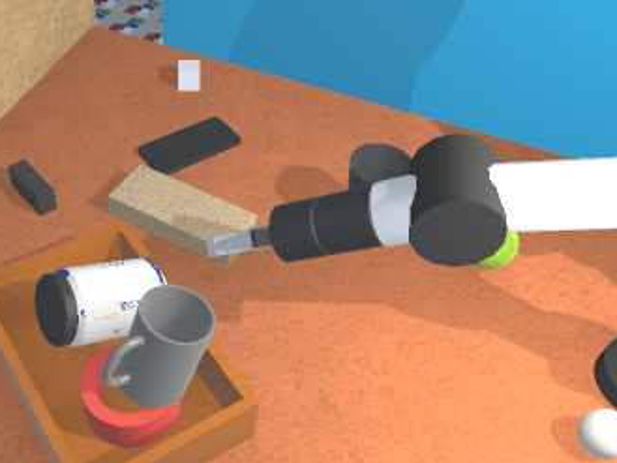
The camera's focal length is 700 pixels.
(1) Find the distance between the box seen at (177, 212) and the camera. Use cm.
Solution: 93.4
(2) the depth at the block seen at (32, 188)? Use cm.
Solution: 92.4
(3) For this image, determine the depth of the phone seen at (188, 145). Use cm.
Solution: 107.2
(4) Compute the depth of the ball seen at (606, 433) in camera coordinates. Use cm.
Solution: 78.1
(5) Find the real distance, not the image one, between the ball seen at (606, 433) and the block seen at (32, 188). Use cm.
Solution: 75.6
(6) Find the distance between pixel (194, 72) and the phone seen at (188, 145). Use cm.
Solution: 15.3
